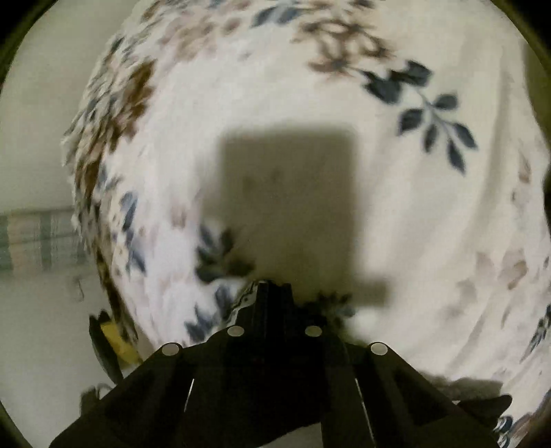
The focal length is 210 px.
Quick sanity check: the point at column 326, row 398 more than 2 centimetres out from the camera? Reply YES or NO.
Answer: YES
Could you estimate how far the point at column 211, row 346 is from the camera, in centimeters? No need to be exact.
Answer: 7 centimetres
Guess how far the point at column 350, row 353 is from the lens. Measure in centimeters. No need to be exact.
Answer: 7 centimetres
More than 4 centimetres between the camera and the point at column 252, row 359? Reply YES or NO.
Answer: YES
